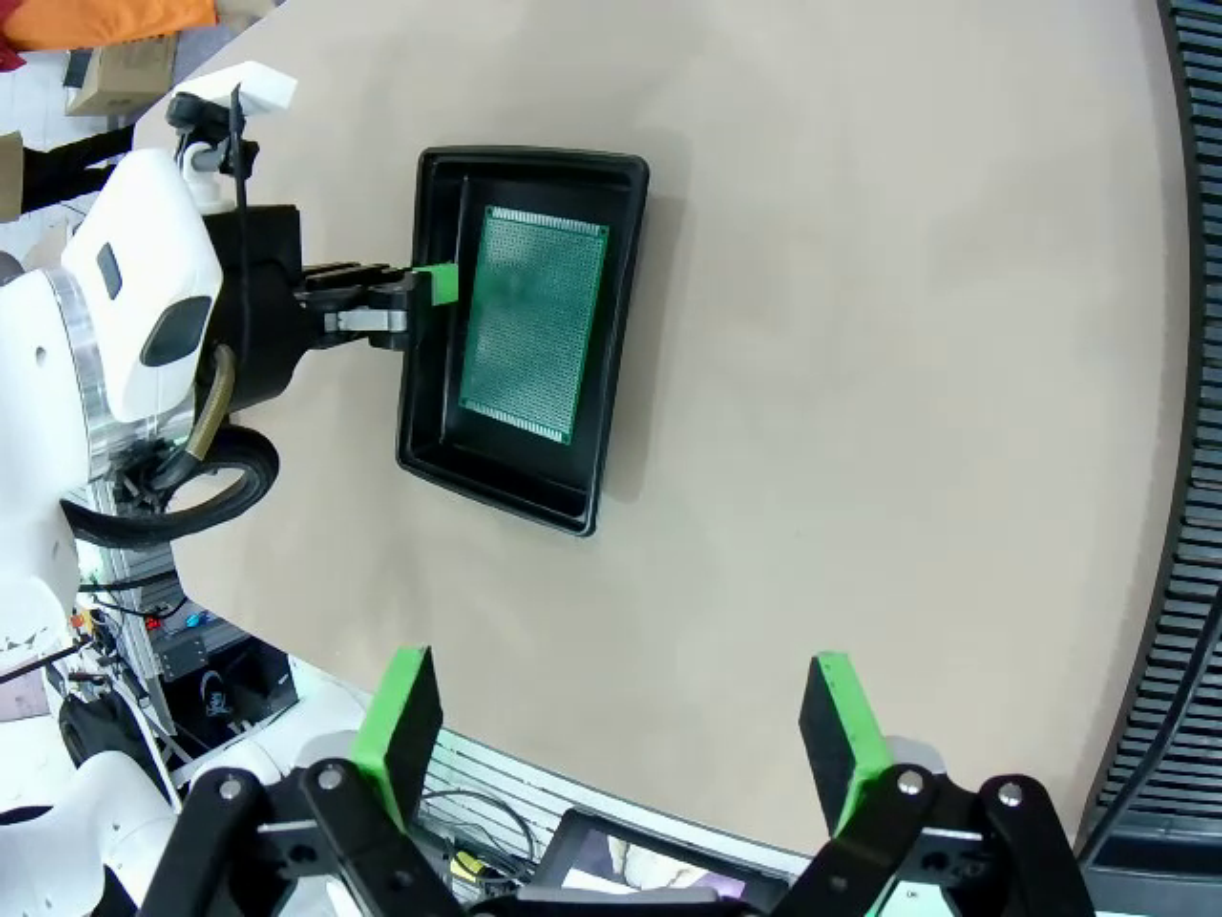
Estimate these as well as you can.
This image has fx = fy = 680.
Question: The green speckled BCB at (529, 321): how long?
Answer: Around 0.118 m.

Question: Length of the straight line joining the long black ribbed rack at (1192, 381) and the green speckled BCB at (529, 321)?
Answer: Around 0.322 m.

